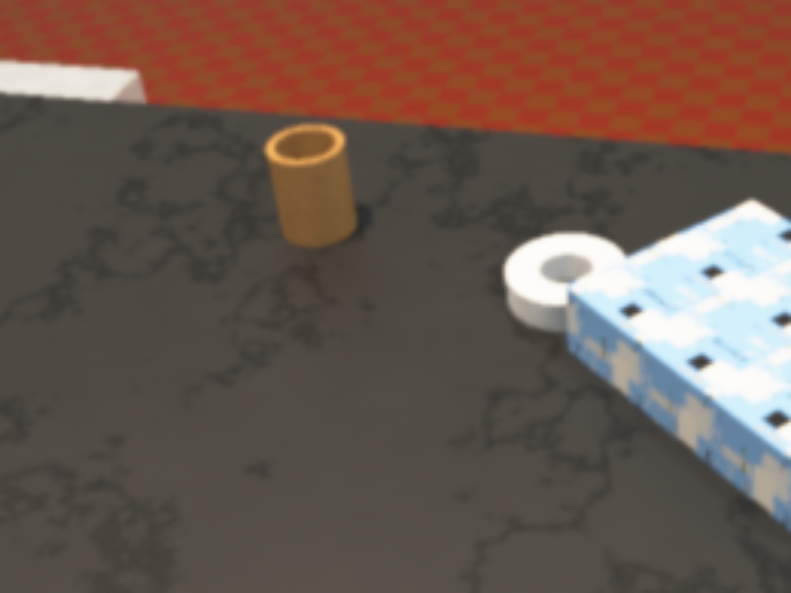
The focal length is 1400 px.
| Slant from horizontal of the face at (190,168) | 0 deg |
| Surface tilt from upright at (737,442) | 1 deg |
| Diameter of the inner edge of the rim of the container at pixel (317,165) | 0.038 metres |
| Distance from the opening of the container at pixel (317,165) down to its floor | 0.057 metres |
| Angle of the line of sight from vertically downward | 55 deg |
